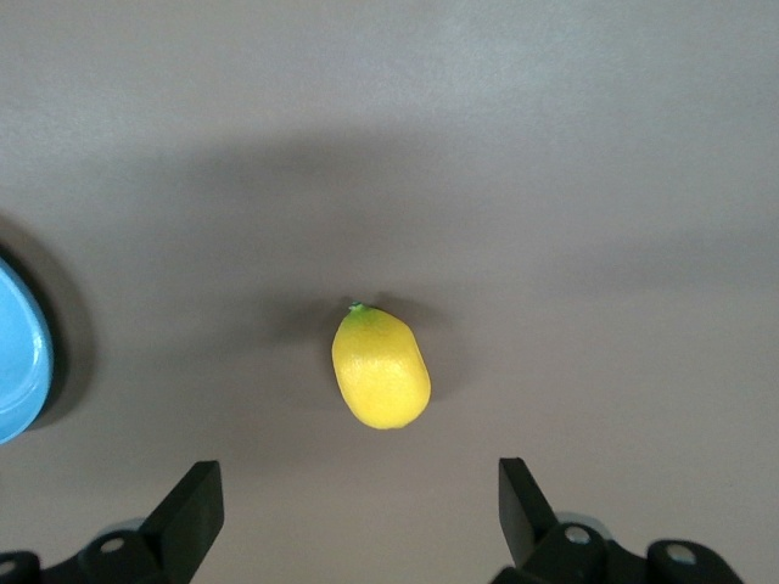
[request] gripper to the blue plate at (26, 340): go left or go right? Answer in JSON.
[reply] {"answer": "left"}
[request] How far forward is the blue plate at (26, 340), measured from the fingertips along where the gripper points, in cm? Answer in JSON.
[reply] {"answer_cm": 18.8}
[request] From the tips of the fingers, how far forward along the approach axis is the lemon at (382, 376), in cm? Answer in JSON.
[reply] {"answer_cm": 13.5}
